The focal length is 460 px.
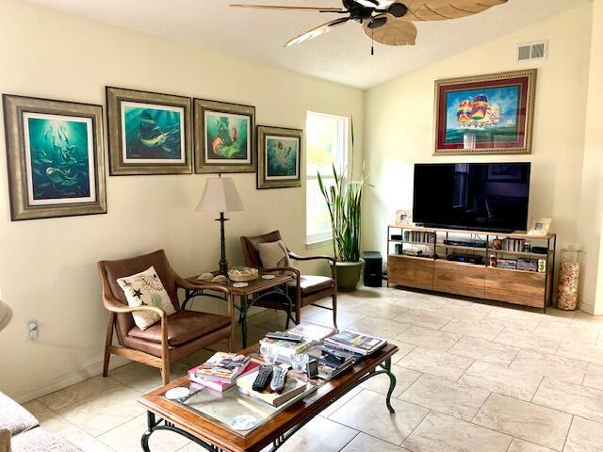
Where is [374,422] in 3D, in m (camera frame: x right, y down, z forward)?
(0.44, 1.17, 2.73)

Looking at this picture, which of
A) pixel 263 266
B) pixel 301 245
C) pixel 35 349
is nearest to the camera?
pixel 35 349

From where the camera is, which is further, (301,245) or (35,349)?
(301,245)

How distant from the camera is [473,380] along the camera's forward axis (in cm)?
326

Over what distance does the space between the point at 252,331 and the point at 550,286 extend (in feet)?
10.8

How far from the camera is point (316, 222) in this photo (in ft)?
19.3

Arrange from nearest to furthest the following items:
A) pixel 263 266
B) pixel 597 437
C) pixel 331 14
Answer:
pixel 597 437
pixel 331 14
pixel 263 266

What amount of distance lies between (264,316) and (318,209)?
1.76 meters

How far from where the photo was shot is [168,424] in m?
2.03

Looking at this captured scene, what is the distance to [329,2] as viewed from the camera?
351cm

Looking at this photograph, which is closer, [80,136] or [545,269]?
[80,136]

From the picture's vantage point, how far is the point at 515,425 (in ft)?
8.87

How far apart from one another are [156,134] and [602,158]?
4233mm

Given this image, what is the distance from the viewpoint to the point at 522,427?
267 cm

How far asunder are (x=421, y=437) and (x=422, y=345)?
1406mm

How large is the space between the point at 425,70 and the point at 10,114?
15.1ft

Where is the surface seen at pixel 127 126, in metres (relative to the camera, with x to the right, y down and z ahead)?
(-1.30, -0.75, 3.44)

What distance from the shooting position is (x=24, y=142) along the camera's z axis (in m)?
2.87

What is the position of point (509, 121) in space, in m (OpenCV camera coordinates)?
(2.36, -1.19, 5.20)

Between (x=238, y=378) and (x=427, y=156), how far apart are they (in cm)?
438

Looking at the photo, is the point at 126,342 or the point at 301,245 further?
the point at 301,245

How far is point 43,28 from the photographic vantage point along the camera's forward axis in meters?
2.92

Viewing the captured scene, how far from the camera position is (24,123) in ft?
9.39
